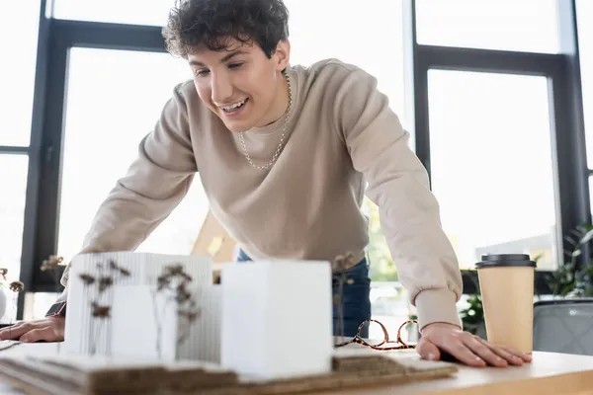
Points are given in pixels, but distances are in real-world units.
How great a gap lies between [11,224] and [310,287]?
2396 millimetres

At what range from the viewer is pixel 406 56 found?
305 cm

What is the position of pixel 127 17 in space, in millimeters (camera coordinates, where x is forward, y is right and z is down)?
(2820, -820, -877)

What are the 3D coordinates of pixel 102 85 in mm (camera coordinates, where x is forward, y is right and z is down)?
(2756, -923, -533)

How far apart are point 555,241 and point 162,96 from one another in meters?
2.15

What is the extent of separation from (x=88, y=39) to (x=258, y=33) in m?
1.88

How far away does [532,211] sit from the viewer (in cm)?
308

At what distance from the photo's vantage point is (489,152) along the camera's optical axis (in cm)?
311

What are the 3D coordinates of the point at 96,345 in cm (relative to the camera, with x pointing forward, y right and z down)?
(71, -24, 18)

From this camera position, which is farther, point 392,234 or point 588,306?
point 588,306

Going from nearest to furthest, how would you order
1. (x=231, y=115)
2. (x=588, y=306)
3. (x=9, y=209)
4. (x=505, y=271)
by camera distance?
(x=505, y=271) → (x=231, y=115) → (x=588, y=306) → (x=9, y=209)

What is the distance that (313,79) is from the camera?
1.38 m

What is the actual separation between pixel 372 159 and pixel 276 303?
0.72 metres

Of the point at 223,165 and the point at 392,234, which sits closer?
the point at 392,234

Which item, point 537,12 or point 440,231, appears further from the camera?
point 537,12

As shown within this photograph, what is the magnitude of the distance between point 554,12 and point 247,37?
9.10 feet

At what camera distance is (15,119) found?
8.66 feet

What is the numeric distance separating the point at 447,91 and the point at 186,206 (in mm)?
1497

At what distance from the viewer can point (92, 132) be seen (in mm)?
2705

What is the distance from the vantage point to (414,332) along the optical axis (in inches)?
109

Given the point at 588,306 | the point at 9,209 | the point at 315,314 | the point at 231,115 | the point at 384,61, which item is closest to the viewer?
the point at 315,314

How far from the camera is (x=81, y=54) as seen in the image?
2775 mm

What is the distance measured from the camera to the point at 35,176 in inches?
101
